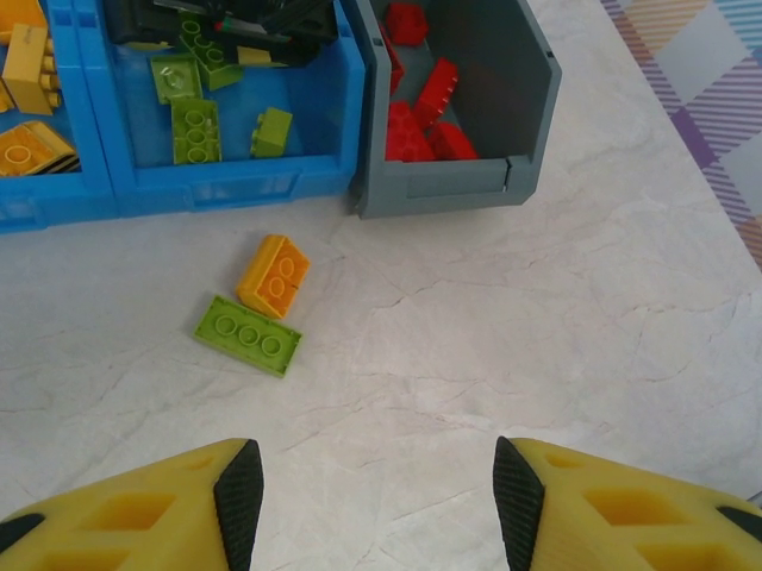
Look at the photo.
Query: If the gripper moves left in the camera's view, relative to the green brick at column 231, row 327 is it heading toward it or away from it?
Result: toward it
Query: Should the camera pan right to bring the green brick at column 231, row 327 to the centre of the shot?
Result: no
